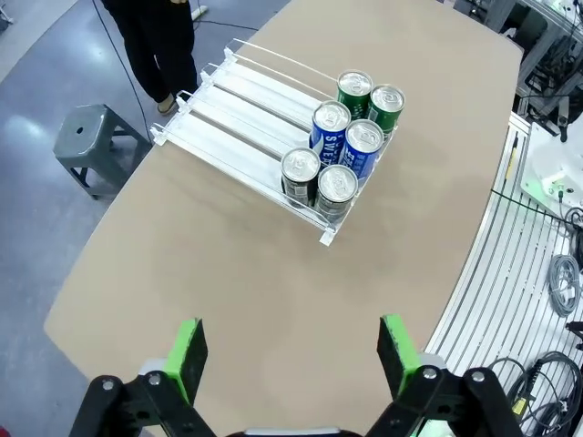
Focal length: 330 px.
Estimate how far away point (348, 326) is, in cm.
48.7
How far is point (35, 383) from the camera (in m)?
1.169
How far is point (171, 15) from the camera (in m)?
0.916
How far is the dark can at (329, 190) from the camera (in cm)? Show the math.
Real size ≈ 4.7 cm
Endpoints: (317, 185), (351, 200)
Size in the image = √((351 − 317)² + (200 − 185)²) = 37 px
Depth = focal length × real size ÷ size in the image = 330 × 4.7 ÷ 37 = 41.9 cm
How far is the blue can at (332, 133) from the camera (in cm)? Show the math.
Real size ≈ 4.6 cm
Endpoints: (312, 128), (344, 137)
Size in the image = √((344 − 312)² + (137 − 128)²) = 33 px
Depth = focal length × real size ÷ size in the image = 330 × 4.6 ÷ 33 = 46.0 cm
